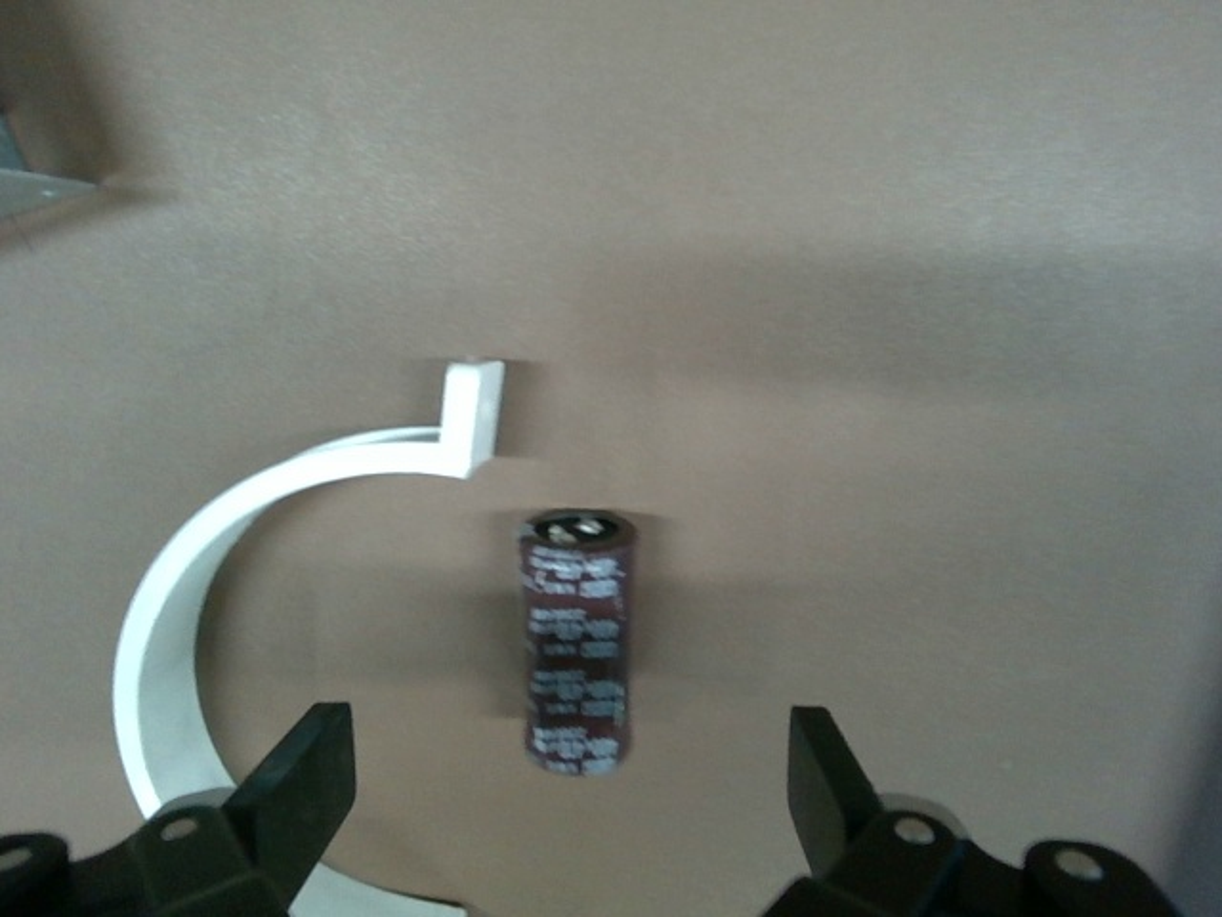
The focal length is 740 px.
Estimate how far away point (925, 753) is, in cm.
21.5
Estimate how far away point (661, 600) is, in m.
0.203
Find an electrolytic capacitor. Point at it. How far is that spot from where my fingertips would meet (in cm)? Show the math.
Where the fingertips would meet: pixel (570, 746), depth ≈ 16.4 cm
Electrolytic capacitor: pixel (577, 640), depth ≈ 17.7 cm
Forward = object depth − fingertip depth = 17.7 − 16.4 = 1.3 cm
Right of the fingertips ≈ 0.1 cm
Down from the fingertips ≈ -2.1 cm
Straight-line distance = √(forward² + right² + down²) = √(1.3² + 0.1² + (-2.1)²) = 2.5 cm
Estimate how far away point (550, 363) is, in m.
0.186
